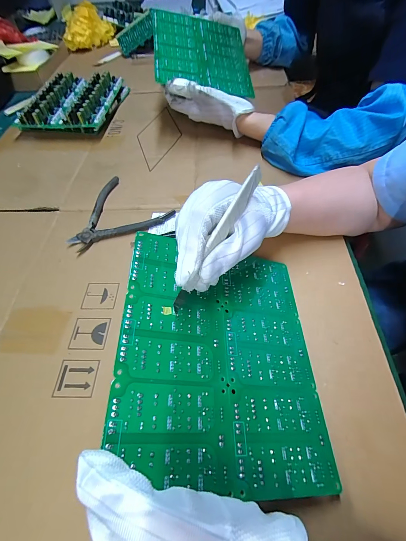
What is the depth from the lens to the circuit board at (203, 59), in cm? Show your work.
Edge pixels: (152, 9), (253, 97)
True size across the view ≈ 24.8 cm
Size in the image = √((253 − 152)² + (97 − 9)²) = 134 px
Focal length ≈ 260 px
Depth = focal length × true size / size in the image = 260 × 24.8 / 134 = 48.1 cm
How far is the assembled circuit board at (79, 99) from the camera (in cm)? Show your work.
Edge pixels: (15, 123), (129, 89)
True size across the view ≈ 25.3 cm
Size in the image = √((129 − 15)² + (123 − 89)²) = 119 px
Depth = focal length × true size / size in the image = 260 × 25.3 / 119 = 55.3 cm
